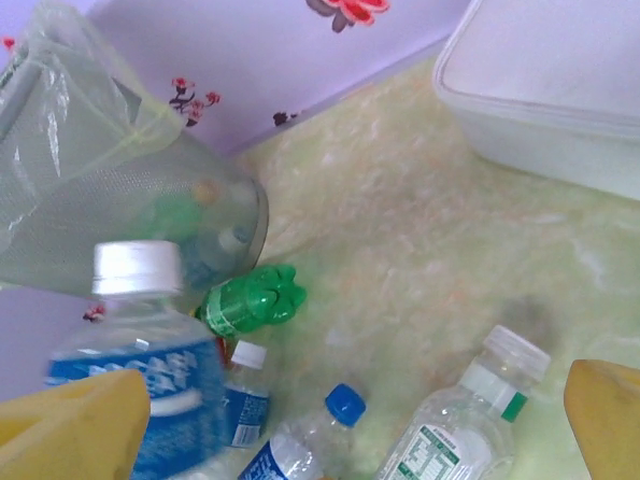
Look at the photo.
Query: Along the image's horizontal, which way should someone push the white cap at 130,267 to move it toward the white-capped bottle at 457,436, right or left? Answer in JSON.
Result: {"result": "right"}
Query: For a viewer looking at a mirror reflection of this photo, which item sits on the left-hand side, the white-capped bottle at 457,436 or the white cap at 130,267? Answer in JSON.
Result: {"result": "the white-capped bottle"}
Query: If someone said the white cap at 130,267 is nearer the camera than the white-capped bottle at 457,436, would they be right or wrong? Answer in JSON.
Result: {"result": "right"}
